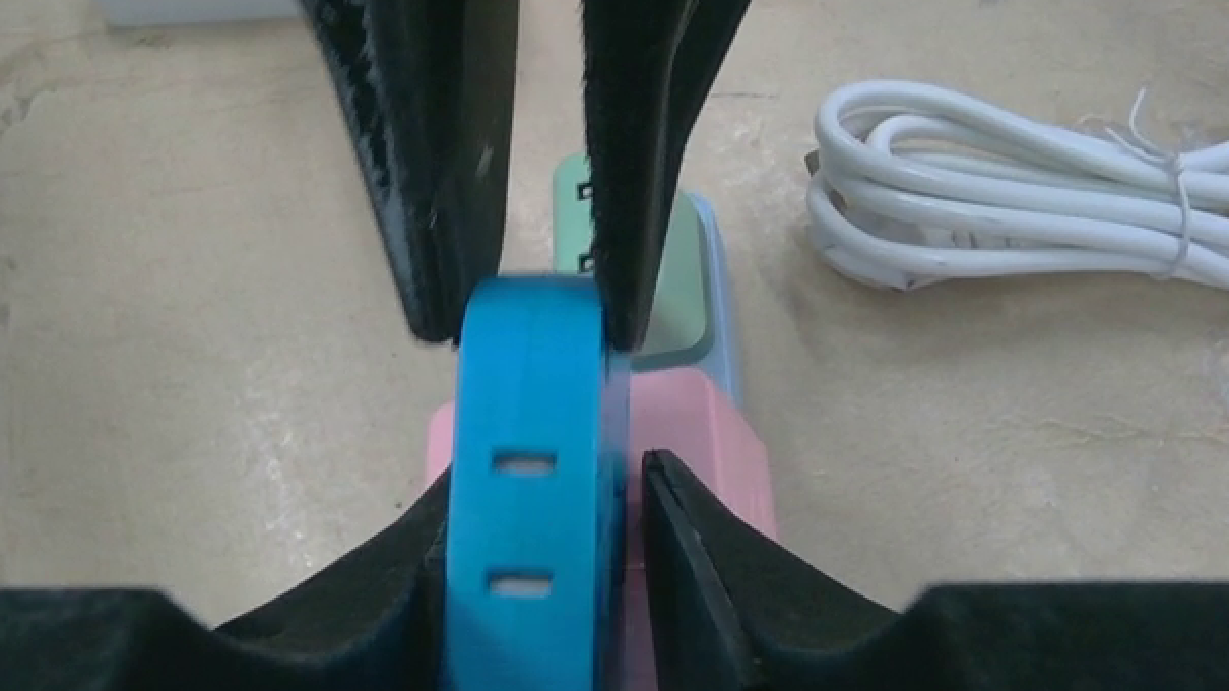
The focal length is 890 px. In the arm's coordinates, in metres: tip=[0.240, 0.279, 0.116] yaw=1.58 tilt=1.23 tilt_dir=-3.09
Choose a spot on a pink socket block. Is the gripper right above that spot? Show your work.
Pink socket block: pixel (687, 421)
Where the gripper would land: (623, 554)
Offset right in the picture ≈ 0.020 m
Offset up in the picture ≈ 0.011 m
Picture right, in the arm's axes = (cos(yaw), sin(yaw)) = (cos(1.58), sin(1.58)) = (-0.009, 1.000)
Picture up, in the arm's axes = (-sin(yaw), cos(yaw)) = (-1.000, -0.009)
Move = offset right * picture right + offset up * picture up = 0.020 * (-0.009, 1.000) + 0.011 * (-1.000, -0.009) = (-0.011, 0.020) m
New position = tip + move = (0.240, 0.279) + (-0.011, 0.020) = (0.229, 0.299) m
Distance to move = sqrt((-0.011)^2 + 0.020^2) = 0.023 m
Lined up (within 0.02 m)? 0.023 >= 0.02, so no
